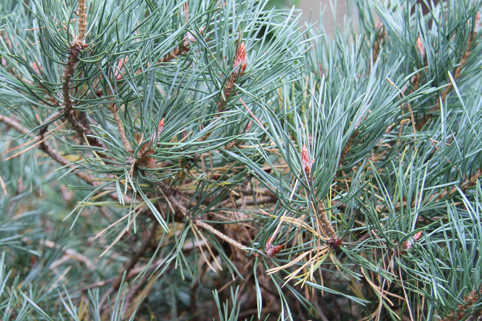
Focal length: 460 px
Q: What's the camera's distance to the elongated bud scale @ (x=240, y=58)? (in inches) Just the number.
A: 7.6
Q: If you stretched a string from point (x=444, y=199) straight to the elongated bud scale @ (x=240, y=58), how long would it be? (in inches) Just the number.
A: 4.1
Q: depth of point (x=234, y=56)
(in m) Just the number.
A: 0.193
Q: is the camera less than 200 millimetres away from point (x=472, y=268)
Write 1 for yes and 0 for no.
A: 1
